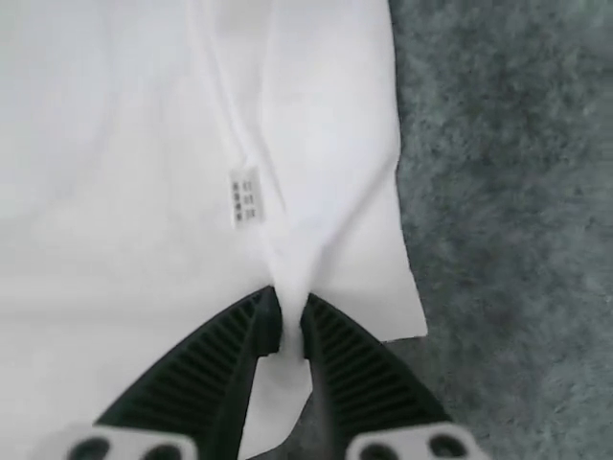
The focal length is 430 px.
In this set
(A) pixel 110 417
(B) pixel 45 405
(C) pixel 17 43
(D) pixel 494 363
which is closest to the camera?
(A) pixel 110 417

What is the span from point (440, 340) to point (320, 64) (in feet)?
0.34

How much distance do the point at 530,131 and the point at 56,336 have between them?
0.16 metres

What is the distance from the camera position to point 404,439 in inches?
2.89

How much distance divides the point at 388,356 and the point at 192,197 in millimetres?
67

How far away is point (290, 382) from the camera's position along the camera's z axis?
0.14 m

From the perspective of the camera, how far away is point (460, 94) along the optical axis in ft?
0.42

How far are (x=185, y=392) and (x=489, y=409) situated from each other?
0.13m

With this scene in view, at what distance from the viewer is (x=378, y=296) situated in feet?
0.45

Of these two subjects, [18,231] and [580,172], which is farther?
[580,172]

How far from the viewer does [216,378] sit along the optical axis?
0.303ft

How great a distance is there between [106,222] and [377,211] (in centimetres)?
7.6

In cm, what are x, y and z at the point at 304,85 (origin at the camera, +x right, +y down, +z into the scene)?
(-0.3, -3.9, 11.5)

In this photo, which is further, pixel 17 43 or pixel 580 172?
pixel 580 172

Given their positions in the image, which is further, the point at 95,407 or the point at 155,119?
the point at 95,407

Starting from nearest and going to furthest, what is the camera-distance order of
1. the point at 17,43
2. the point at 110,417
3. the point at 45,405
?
the point at 110,417, the point at 17,43, the point at 45,405

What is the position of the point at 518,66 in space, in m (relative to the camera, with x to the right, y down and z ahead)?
(0.061, -0.050, 0.131)

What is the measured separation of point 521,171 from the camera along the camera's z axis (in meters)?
0.14

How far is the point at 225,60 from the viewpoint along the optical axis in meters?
0.11

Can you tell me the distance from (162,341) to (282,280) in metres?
0.04

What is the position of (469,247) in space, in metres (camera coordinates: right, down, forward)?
(0.052, 0.006, 0.147)

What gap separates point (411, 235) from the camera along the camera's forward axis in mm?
139

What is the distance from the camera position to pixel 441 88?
12.8cm
